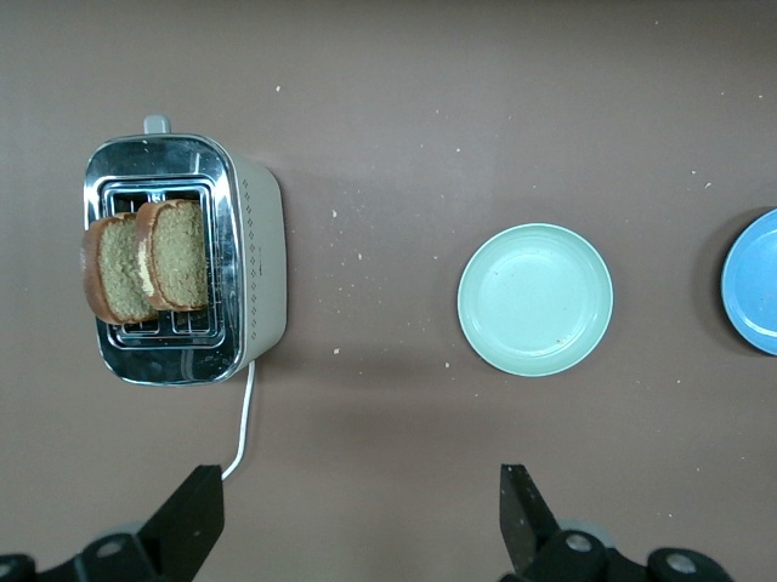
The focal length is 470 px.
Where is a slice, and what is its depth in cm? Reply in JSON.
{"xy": [117, 300], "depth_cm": 43.4}
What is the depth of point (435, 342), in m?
0.639
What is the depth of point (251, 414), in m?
0.659
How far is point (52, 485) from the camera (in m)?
0.683
